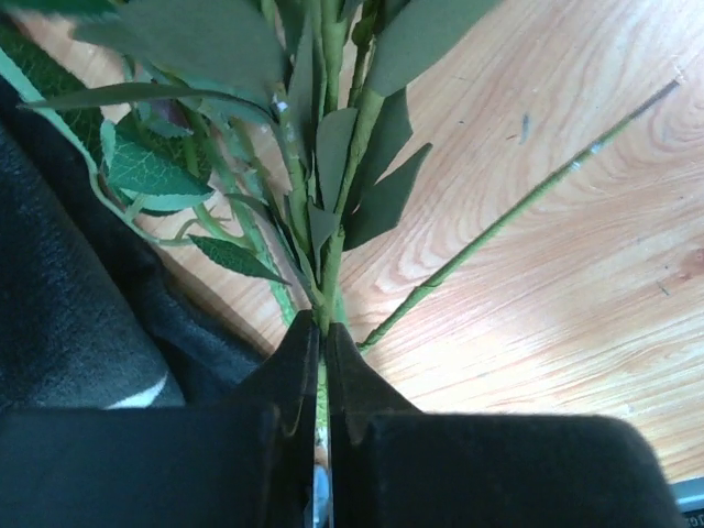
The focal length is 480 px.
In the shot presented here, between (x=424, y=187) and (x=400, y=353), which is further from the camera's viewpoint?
(x=400, y=353)

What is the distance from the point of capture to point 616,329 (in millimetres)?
177

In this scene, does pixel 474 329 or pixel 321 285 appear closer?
pixel 321 285

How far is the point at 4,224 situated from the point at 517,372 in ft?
0.622

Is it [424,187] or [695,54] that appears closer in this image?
[695,54]

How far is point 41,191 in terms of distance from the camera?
0.140 meters

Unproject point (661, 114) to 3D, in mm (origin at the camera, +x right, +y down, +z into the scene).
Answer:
(83, -40, 131)

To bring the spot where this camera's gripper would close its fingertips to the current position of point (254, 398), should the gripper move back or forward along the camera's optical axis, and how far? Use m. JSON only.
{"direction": "back", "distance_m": 0.066}

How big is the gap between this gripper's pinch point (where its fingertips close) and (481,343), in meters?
0.074

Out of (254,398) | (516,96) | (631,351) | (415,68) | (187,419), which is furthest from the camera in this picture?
(631,351)

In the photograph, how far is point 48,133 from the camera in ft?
0.483

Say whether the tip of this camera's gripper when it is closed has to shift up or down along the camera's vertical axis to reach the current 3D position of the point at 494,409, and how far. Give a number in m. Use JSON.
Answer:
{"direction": "down", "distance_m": 0.045}

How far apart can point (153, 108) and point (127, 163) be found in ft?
0.050

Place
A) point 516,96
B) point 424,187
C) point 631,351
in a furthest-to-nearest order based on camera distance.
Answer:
point 631,351 → point 424,187 → point 516,96

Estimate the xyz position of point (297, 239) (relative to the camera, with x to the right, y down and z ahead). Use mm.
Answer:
(-15, -7, 126)

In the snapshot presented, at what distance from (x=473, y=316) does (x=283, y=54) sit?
11.9 cm

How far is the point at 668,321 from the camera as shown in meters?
0.171

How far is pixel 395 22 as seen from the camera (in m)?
0.102

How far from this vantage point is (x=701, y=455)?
0.211 metres

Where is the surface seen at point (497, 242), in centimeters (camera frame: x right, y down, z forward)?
(4.9, -0.7, 16.2)

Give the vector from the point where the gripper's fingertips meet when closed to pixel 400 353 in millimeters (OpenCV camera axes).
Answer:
(29, 18, 53)

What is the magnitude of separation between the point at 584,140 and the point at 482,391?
4.51 inches

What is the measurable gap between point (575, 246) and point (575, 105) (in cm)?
4.8

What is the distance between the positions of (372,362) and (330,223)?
10.4cm

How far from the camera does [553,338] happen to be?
0.603 ft

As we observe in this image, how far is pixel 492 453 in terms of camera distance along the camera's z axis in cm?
3.3

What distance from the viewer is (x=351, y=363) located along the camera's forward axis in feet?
0.340
